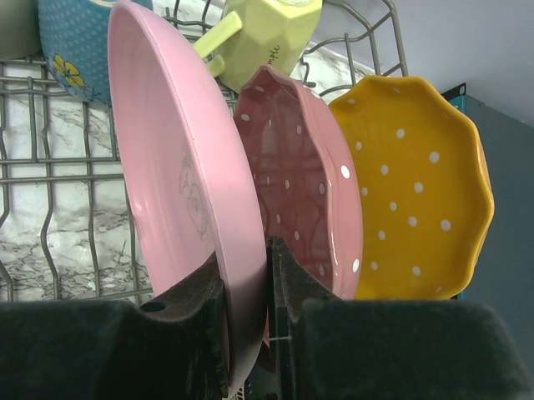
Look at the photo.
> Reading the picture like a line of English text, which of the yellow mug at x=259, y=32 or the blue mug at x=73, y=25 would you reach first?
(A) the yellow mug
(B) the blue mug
B
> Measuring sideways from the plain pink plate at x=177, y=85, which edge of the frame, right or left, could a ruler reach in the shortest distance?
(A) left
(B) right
A
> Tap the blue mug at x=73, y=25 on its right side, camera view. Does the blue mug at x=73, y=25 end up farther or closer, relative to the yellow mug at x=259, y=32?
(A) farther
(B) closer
A
